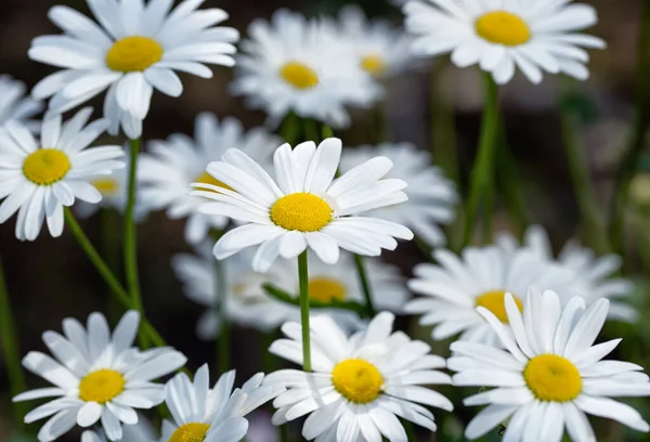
What's the distance from my viewpoint to the flower head at 303,204, in m? Round it. Answer: 0.31 m
How much distance separates the camera from the thin plant stalk at 482,161, in m? Round it. Answer: 0.39 m
How long is the flower head at 303,204 physically, in m? Round it. Answer: 0.05 m
